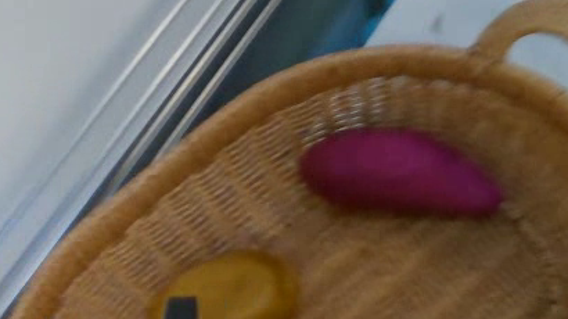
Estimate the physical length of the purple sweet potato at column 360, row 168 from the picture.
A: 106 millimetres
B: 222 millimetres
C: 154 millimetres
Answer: A: 106 millimetres
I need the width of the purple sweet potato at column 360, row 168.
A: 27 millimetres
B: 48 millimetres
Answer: B: 48 millimetres
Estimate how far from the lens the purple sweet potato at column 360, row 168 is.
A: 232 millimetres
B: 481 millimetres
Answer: B: 481 millimetres
